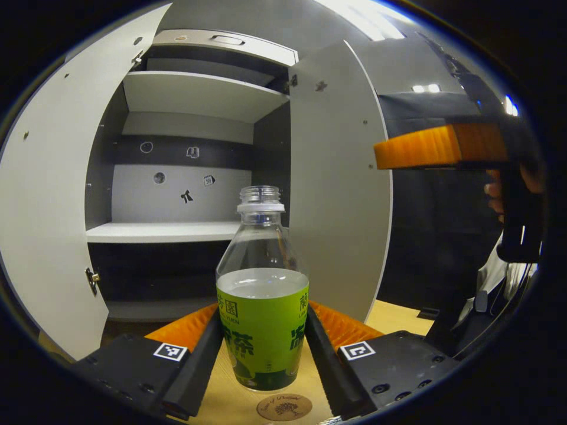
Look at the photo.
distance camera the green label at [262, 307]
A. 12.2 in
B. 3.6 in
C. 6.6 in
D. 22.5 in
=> B.
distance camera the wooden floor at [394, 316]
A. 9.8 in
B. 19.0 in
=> B.
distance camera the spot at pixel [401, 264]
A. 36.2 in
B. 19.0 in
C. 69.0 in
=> A.
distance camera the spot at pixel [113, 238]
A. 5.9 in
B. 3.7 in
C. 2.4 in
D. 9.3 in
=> D.
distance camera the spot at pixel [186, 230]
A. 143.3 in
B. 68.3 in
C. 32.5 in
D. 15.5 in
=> D.
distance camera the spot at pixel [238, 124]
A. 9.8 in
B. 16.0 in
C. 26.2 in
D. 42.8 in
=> C.
